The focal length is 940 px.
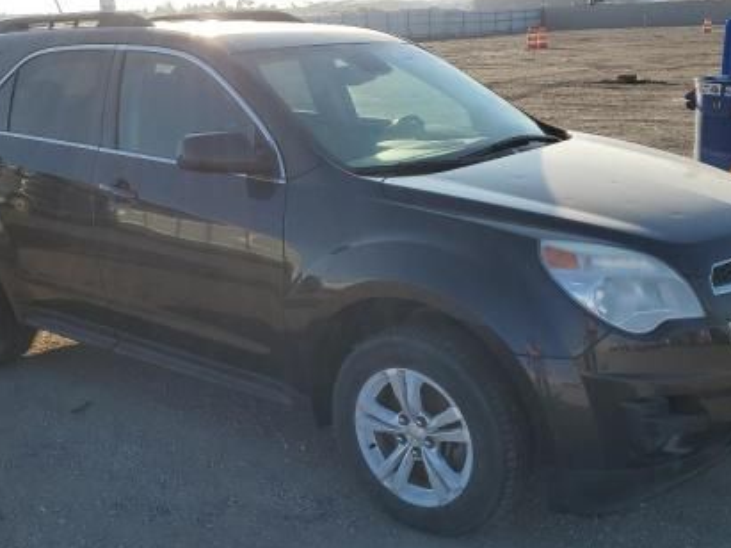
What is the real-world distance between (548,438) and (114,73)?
8.64 ft

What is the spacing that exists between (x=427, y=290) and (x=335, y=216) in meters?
0.53

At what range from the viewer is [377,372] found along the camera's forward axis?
350 cm

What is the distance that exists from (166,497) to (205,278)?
0.93 metres

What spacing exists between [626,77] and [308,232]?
61.9 feet

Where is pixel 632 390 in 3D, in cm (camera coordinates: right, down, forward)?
(86, 37, 300)

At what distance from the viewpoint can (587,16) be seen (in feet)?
207

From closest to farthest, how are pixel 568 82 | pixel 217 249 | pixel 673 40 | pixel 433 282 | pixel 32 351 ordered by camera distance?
pixel 433 282 < pixel 217 249 < pixel 32 351 < pixel 568 82 < pixel 673 40

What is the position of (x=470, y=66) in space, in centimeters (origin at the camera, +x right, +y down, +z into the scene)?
(326, -643, 2936)

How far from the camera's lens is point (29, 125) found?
15.7 feet

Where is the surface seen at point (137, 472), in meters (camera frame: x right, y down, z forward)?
(-1.00, 0.87, 4.11)

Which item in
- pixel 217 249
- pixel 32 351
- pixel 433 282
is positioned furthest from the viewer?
pixel 32 351

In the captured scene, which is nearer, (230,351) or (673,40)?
(230,351)

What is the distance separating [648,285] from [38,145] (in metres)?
3.08

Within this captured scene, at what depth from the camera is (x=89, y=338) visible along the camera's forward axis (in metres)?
4.63

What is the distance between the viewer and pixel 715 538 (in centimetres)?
342

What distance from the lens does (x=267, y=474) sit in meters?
4.04

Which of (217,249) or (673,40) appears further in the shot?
(673,40)

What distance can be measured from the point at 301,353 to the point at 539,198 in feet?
3.63

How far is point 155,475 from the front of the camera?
407cm

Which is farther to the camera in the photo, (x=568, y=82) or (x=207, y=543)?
(x=568, y=82)

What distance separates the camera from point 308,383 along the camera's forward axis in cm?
378

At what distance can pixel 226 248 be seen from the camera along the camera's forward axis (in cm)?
385
